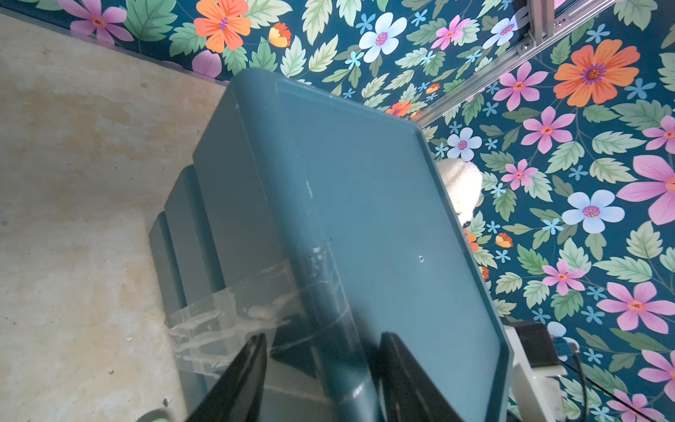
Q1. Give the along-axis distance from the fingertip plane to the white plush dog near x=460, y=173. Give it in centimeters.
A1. 34.1 centimeters along the approach axis.

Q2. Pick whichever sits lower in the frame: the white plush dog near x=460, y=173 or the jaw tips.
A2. The jaw tips are lower in the frame.

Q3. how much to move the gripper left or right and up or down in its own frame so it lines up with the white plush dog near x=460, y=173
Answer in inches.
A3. The sideways and vertical offset from the gripper's axis to the white plush dog near x=460, y=173 is 9.4 inches to the right and 1.7 inches down.

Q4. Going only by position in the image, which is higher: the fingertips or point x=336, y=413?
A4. In the image, the fingertips appear higher than point x=336, y=413.

